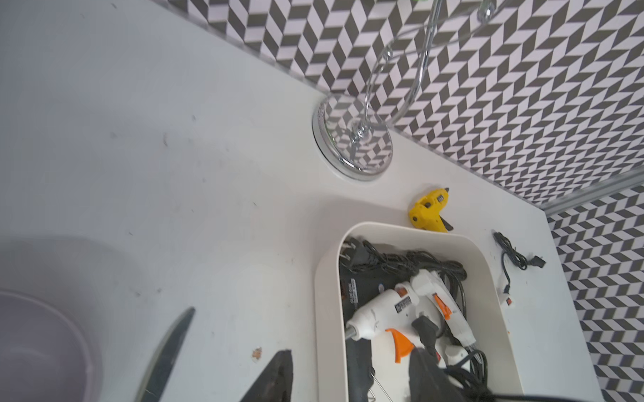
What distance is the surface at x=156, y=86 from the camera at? 0.31 m
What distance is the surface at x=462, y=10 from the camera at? 0.35 m
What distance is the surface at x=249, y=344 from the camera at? 0.24 m
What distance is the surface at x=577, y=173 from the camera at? 0.61 m
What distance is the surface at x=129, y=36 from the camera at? 0.32 m
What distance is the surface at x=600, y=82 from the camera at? 0.41 m
